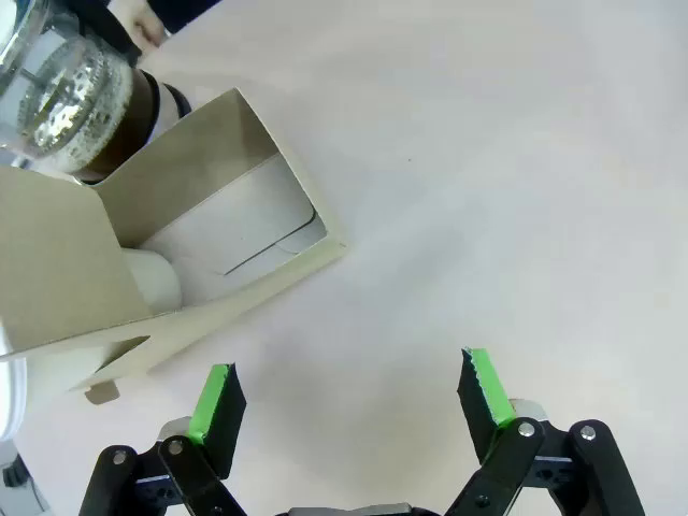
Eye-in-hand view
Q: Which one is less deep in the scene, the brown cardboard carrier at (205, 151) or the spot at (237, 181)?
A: the brown cardboard carrier at (205, 151)
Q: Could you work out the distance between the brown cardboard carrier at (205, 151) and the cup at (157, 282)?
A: About 0.088 m.
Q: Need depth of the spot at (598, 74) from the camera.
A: Looks like 0.229 m.
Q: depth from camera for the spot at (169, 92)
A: It's roughly 0.247 m from the lens.
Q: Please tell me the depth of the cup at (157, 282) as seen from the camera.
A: The camera is 0.228 m from the cup at (157, 282).
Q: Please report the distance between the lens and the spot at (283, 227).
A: The camera is 0.252 m from the spot at (283, 227).
